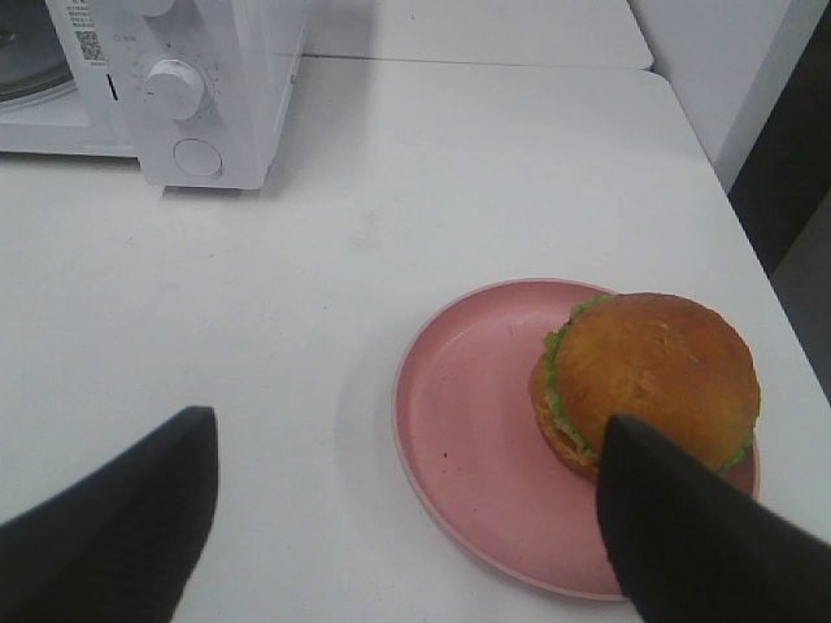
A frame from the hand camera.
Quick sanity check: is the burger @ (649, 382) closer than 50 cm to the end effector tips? yes
